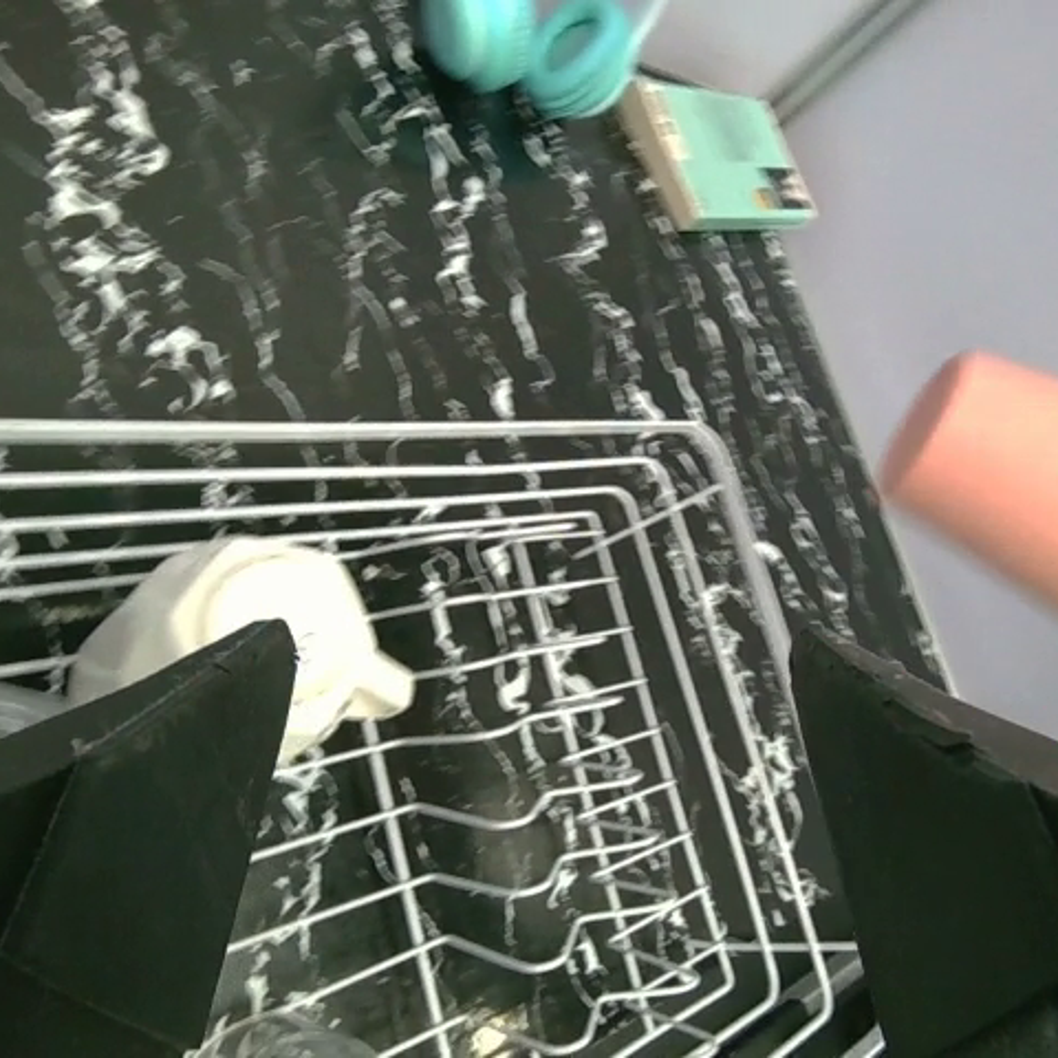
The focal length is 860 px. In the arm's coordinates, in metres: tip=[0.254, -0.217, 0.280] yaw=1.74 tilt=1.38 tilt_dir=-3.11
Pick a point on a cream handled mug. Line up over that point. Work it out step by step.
Cream handled mug: pixel (223, 585)
Going straight down, the gripper lands at: (160, 825)
Gap right in the image ≈ -0.025 m (measured in the arm's xy plane; from this camera angle, the point appears right of the landing spot)
Gap up in the image ≈ 0.050 m
Image right, in the arm's axes = (cos(yaw), sin(yaw)) = (cos(1.74), sin(1.74)) = (-0.168, 0.986)
Image up, in the arm's axes = (-sin(yaw), cos(yaw)) = (-0.986, -0.168)
Move = gap right × image right + gap up × image up = -0.025 × (-0.168, 0.986) + 0.050 × (-0.986, -0.168) = (-0.045, -0.033) m
Goal = tip + move = (0.254, -0.217) + (-0.045, -0.033) = (0.209, -0.250) m
Distance to move = √((-0.045)² + (-0.033)²) = 0.056 m
Lined up before the move (within 0.02 m)? 0.056 ≥ 0.02, so no
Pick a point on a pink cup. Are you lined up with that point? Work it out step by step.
Pink cup: pixel (1045, 474)
Going straight down, the gripper lands at: (160, 825)
Gap right in the image ≈ 0.192 m
Gap up in the image ≈ 0.097 m
Image right, in the arm's axes = (cos(yaw), sin(yaw)) = (cos(1.74), sin(1.74)) = (-0.168, 0.986)
Image up, in the arm's axes = (-sin(yaw), cos(yaw)) = (-0.986, -0.168)
Move = gap right × image right + gap up × image up = 0.192 × (-0.168, 0.986) + 0.097 × (-0.986, -0.168) = (-0.128, 0.173) m
Goal = tip + move = (0.254, -0.217) + (-0.128, 0.173) = (0.126, -0.044) m
Distance to move = √((-0.128)² + 0.173²) = 0.215 m
Lined up (within 0.02 m)? 0.215 ≥ 0.02, so no
